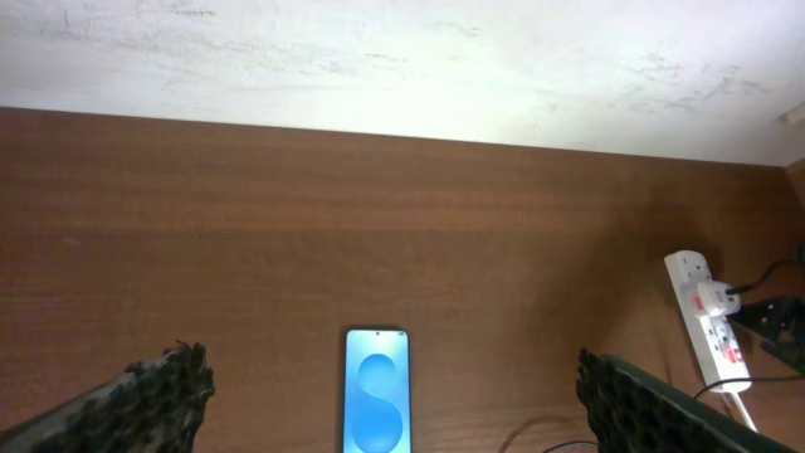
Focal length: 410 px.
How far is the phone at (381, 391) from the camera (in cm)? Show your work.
Real span ~ 7.2 cm
Edge pixels: (345, 391), (409, 391)
Span in pixels = 409 - 345 = 64 px
Depth = focal length * real span / span in pixels = 410 * 7.2 / 64 = 46.1 cm
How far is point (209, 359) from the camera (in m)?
0.427
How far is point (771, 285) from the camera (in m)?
0.709
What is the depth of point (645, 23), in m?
0.451
